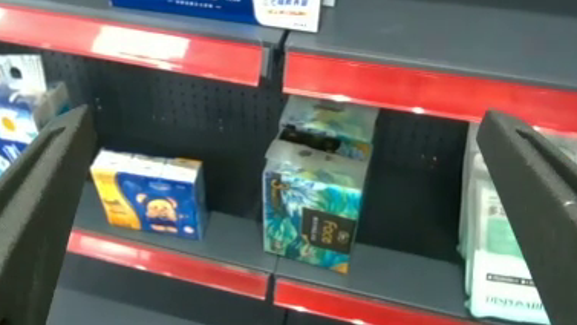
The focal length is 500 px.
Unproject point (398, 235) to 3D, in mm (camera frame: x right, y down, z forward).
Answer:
(180, 119, 843)

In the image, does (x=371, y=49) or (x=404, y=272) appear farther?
(x=404, y=272)

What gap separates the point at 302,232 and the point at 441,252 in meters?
0.25

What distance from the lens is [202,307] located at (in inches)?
43.66

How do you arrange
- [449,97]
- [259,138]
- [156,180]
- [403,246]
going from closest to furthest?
[449,97]
[156,180]
[403,246]
[259,138]

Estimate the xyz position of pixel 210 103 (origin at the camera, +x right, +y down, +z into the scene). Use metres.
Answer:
(-0.147, -0.112, 0.947)

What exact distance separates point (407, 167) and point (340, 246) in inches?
11.41

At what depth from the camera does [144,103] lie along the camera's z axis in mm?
983

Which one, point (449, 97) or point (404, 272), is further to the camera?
point (404, 272)

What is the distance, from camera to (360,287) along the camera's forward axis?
2.483ft

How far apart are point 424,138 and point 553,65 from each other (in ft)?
1.49

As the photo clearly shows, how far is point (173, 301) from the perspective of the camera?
1.11 metres

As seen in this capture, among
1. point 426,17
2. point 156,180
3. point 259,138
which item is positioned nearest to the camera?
point 426,17

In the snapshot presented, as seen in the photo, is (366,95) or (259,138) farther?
(259,138)

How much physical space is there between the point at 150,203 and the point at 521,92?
1.698ft

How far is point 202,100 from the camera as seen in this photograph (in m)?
0.95

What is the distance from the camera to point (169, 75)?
928mm

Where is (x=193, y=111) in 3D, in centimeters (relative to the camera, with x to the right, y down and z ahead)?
(-18.3, -10.0, 96.6)

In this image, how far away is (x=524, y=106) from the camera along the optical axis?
464mm

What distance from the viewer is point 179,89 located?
0.94 metres

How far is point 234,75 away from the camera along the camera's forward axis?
498 mm

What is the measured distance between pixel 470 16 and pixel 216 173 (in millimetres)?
518

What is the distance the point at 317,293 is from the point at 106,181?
352 mm
